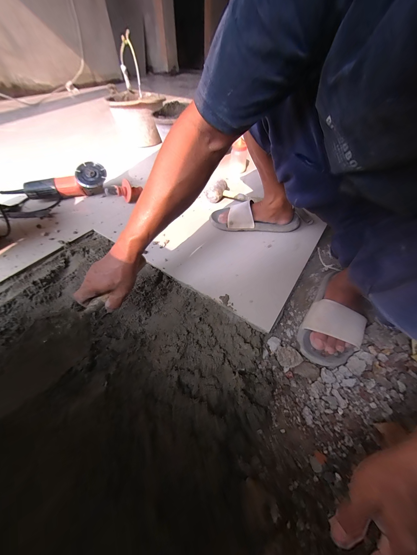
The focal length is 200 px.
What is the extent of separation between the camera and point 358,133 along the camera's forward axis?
192mm

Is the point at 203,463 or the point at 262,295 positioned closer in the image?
the point at 203,463

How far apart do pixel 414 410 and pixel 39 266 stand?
858 millimetres

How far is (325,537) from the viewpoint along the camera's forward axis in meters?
0.264

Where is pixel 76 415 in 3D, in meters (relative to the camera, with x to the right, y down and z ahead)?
(-0.214, 0.224, 0.325)

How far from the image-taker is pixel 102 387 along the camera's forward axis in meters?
0.345

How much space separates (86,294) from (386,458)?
17.24 inches

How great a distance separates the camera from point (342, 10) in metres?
0.151

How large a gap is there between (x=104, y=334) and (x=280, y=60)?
1.599 ft

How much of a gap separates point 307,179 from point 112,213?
61.2 cm

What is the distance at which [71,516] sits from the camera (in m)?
0.256

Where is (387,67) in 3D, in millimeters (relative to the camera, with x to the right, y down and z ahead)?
(129, -152, 144)

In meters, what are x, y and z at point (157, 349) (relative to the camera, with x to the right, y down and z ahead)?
(-0.100, 0.142, 0.396)

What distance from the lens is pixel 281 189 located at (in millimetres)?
529

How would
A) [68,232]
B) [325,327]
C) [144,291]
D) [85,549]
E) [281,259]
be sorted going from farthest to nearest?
[68,232], [281,259], [144,291], [325,327], [85,549]

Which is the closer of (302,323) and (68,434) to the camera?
(68,434)

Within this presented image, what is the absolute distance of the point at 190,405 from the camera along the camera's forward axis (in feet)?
1.109

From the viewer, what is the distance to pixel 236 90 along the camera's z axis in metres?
0.207

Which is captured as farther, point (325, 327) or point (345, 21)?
point (325, 327)

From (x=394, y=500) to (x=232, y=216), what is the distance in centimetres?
58.2

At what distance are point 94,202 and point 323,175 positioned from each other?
0.737 meters

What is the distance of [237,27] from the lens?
0.183 meters

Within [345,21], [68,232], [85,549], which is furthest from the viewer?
[68,232]
